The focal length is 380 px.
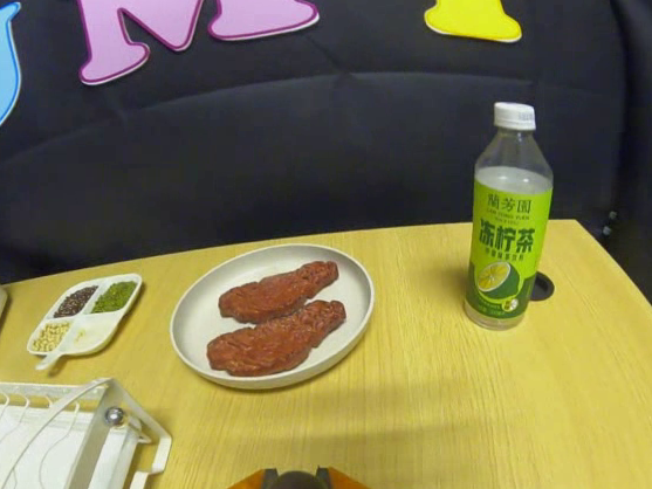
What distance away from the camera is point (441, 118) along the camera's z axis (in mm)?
508

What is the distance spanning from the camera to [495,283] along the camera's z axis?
277mm

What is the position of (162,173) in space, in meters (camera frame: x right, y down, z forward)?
(-0.236, -0.129, 0.524)

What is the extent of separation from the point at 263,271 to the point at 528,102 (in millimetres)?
494

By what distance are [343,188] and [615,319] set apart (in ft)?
1.307

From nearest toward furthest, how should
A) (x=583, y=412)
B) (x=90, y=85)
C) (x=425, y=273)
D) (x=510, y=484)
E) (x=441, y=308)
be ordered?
(x=510, y=484), (x=583, y=412), (x=441, y=308), (x=425, y=273), (x=90, y=85)

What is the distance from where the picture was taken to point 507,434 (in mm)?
204

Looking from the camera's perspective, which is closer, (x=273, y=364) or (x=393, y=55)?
(x=273, y=364)

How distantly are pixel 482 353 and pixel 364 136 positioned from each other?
367mm

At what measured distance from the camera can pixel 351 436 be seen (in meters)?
0.229

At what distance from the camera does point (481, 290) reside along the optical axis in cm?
28.8

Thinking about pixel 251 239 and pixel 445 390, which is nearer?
pixel 445 390

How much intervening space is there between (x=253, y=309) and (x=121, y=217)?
0.358 m

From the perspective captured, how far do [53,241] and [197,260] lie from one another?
12.80 inches

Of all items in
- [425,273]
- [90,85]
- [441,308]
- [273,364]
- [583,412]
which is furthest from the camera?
[90,85]

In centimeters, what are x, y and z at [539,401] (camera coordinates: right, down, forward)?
(15.6, 11.9, 22.2)

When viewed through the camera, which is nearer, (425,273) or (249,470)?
(249,470)

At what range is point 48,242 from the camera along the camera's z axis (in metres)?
0.571

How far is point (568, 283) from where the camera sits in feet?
1.080

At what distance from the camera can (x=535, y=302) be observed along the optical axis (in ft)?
1.032

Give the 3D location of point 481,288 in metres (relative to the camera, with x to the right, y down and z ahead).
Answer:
(0.125, 0.035, 0.288)

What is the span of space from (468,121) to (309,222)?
298 millimetres

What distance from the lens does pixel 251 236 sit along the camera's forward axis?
1.907 feet
